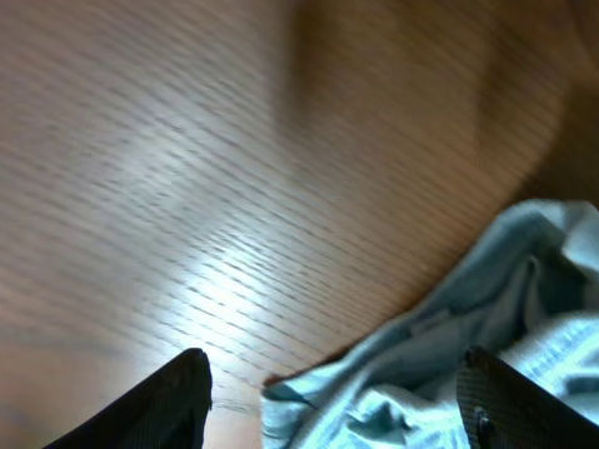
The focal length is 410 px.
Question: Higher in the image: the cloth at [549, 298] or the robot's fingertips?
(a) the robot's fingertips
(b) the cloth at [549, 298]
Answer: b

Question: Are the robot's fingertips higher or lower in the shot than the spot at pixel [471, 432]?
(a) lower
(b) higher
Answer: b

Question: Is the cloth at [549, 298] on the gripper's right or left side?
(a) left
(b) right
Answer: b

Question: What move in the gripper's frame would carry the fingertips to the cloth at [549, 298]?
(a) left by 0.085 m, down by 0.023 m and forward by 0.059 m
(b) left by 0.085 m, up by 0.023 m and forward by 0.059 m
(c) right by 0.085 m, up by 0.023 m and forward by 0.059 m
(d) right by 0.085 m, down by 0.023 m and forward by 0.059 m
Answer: d

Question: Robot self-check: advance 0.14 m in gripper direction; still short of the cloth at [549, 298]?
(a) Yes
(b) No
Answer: b

